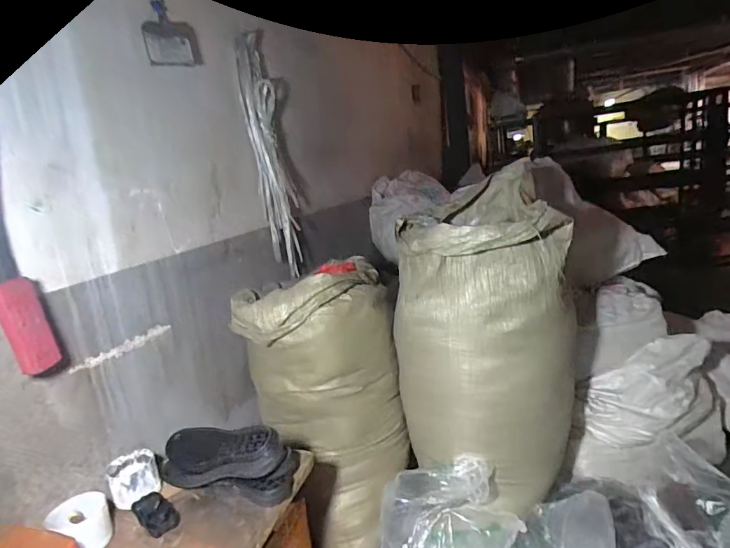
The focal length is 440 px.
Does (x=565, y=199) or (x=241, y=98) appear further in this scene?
(x=565, y=199)

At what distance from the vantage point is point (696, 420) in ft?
4.589

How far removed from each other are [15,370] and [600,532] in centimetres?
127.7

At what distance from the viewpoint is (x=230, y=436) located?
0.919 metres

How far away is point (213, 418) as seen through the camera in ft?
3.997

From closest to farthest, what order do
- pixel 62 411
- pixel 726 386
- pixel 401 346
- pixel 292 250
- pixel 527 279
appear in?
pixel 62 411 → pixel 527 279 → pixel 401 346 → pixel 292 250 → pixel 726 386

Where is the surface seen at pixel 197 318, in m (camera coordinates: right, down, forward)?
(-0.432, 0.114, 1.145)

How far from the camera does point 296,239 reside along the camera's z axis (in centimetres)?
147.3

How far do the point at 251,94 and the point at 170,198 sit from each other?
1.516 feet

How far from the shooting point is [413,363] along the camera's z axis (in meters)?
1.253

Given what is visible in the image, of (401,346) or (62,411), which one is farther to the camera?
(401,346)

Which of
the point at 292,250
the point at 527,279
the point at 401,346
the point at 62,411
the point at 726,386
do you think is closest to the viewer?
the point at 62,411

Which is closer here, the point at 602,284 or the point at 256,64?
the point at 256,64

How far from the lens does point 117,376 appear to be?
90.7 cm

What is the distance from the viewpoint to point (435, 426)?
4.097ft

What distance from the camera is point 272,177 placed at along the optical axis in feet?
4.485

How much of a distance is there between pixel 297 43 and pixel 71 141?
1138 mm

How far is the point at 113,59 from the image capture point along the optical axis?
881mm

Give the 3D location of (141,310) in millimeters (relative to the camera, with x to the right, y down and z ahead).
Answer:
(-488, 80, 973)

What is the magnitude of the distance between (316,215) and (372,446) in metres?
0.945

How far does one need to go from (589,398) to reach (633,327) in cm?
29.7

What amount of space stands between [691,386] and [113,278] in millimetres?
1668

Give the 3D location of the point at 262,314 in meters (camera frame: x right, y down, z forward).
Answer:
(-0.237, 0.094, 1.031)
